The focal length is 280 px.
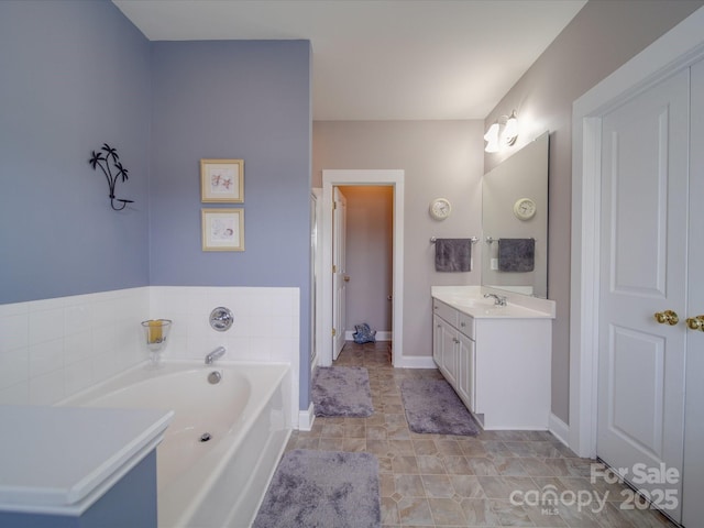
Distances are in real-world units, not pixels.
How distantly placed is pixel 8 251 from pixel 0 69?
0.72m

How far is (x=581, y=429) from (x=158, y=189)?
10.1 feet

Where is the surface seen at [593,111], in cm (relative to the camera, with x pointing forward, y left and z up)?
(160, -136, 86)

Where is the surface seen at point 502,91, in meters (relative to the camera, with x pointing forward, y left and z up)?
(2.49, -1.32, 1.51)

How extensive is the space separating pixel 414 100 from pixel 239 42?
4.96 ft

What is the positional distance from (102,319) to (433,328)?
8.74 feet

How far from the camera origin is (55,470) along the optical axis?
410 mm

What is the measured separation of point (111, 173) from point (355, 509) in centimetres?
221

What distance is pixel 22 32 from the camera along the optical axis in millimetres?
1199

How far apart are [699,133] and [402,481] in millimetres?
2088

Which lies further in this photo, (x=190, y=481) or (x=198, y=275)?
(x=198, y=275)

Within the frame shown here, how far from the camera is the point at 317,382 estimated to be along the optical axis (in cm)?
266

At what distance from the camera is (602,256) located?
1618 millimetres

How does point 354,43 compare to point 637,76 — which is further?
point 354,43

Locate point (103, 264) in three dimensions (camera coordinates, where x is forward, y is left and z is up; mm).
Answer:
(1609, 1410, -3)

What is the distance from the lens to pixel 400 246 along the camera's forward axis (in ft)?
9.82

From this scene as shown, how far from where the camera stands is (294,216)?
6.39ft

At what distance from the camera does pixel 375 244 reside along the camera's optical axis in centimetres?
426

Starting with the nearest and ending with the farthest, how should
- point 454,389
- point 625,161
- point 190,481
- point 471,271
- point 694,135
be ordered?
point 190,481 < point 694,135 < point 625,161 < point 454,389 < point 471,271

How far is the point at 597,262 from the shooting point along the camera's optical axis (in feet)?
5.37

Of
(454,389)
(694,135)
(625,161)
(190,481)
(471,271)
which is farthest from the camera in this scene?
(471,271)

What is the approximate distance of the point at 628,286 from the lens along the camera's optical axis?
58.0 inches
